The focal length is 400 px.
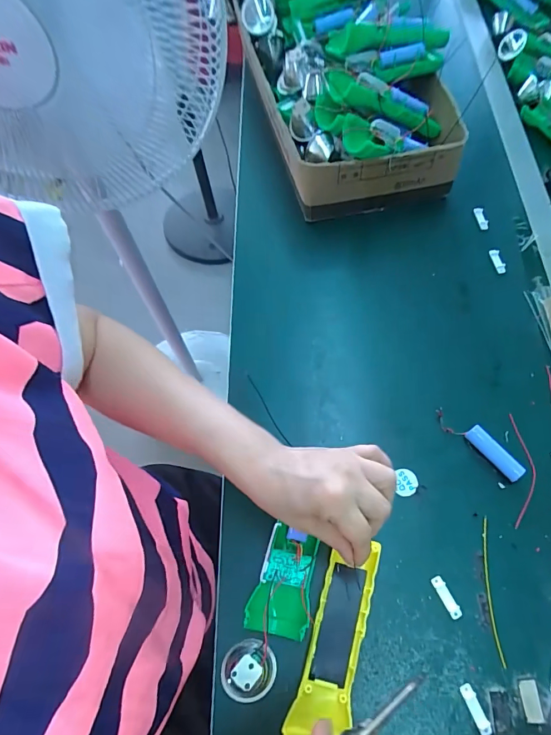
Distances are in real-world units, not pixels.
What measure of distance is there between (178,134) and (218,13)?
0.717ft

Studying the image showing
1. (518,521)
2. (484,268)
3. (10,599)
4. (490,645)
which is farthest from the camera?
(484,268)

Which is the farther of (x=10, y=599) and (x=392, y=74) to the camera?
(x=392, y=74)

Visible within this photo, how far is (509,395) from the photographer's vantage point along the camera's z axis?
1.333 feet

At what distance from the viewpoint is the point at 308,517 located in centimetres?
27.4

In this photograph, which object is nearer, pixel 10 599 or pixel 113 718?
pixel 10 599

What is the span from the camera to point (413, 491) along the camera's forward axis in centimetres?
36.6

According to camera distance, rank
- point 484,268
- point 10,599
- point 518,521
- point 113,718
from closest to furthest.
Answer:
point 10,599
point 113,718
point 518,521
point 484,268

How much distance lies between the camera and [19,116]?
0.520 m

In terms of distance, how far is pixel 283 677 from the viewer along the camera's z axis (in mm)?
294

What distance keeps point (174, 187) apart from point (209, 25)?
1094mm

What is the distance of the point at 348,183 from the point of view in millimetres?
533

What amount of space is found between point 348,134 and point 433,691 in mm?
595

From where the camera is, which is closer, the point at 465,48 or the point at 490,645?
the point at 490,645

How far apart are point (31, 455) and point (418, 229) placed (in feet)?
1.674

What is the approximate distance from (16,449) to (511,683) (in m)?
0.398

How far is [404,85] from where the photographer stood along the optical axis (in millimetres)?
595

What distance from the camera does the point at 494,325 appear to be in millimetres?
458

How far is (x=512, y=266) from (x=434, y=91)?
26.6 centimetres

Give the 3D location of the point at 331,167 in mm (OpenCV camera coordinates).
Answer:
(77, -226, 507)

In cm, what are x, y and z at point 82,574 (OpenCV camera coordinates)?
(-9.3, 10.8, 20.4)

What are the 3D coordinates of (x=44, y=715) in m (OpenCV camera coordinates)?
(-0.105, 0.164, 0.181)

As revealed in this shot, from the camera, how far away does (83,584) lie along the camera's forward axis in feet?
0.664
